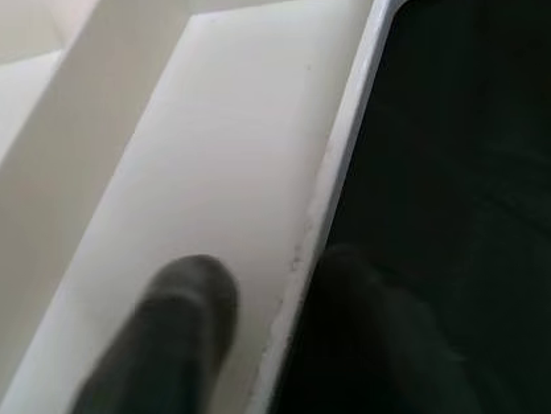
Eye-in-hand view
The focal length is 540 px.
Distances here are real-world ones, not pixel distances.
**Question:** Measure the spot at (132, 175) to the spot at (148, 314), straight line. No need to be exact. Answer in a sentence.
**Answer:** I get 7 centimetres.

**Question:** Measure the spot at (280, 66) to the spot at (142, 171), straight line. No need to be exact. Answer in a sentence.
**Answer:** I get 5 centimetres.

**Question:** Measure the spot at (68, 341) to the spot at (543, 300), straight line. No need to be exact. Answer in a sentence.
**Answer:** I get 11 centimetres.

